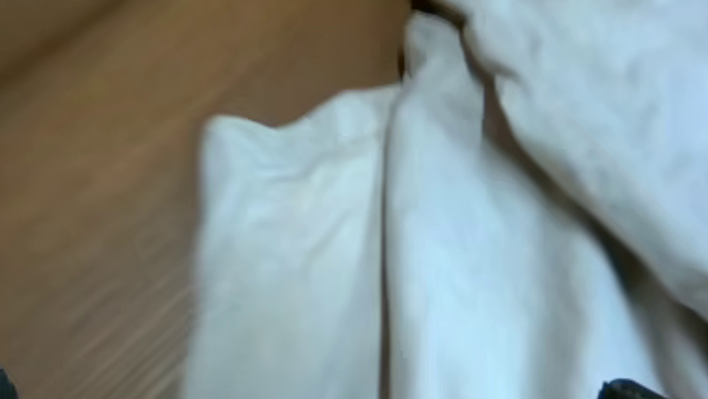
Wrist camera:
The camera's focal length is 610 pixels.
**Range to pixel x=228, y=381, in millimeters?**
213 mm

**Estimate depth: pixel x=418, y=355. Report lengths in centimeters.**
20.7 cm

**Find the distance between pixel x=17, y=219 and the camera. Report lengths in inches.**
9.5 in

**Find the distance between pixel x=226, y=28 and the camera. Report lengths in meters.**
0.290 m

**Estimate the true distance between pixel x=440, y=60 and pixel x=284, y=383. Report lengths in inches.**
5.5 in

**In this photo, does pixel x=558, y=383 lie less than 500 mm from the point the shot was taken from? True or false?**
True

